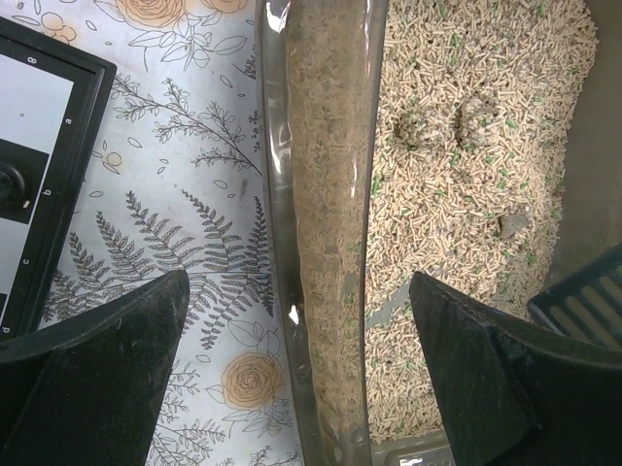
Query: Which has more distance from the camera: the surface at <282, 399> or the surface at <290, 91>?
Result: the surface at <282, 399>
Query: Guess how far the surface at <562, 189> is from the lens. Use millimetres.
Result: 296 mm
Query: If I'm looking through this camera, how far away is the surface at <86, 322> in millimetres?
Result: 92 mm
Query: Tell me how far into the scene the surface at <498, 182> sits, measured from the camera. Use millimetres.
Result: 274 mm
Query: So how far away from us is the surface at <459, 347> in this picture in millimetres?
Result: 104 mm
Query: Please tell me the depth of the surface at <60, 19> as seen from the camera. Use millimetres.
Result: 191 mm
